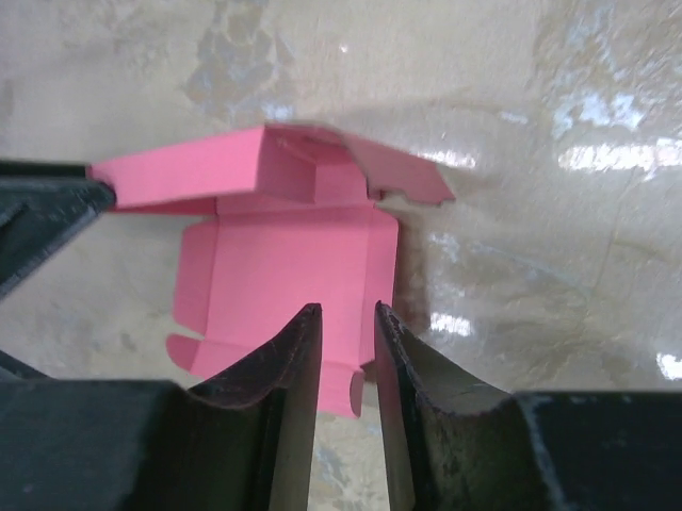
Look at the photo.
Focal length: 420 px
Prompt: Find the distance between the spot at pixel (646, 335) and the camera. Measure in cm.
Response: about 15.2 centimetres

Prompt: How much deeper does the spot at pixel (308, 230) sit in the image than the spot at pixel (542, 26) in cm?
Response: about 7.1 centimetres

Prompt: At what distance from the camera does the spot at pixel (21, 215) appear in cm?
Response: about 18.4 centimetres

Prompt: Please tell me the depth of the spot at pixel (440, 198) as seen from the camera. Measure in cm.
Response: about 18.6 centimetres

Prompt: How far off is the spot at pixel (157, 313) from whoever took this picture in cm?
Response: about 32.5 centimetres

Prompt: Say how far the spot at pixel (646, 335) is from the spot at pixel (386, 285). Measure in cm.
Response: about 10.8 centimetres

